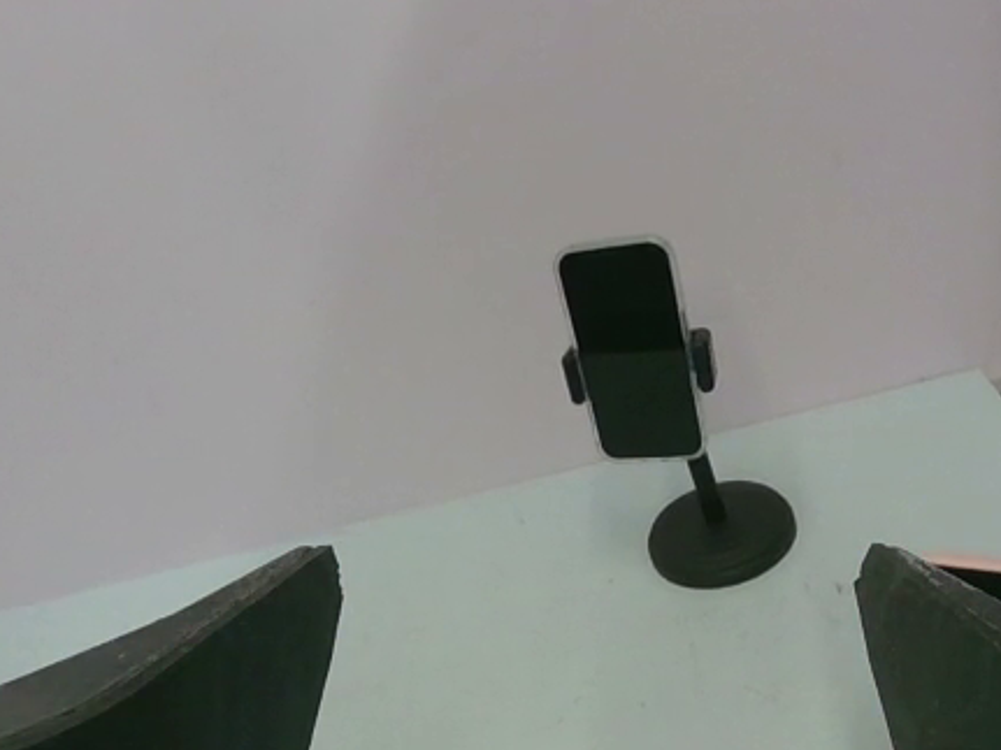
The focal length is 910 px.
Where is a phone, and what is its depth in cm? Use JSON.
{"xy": [621, 289], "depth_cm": 53.9}
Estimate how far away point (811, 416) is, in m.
0.79
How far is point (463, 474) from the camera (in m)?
0.84
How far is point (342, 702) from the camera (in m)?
0.66
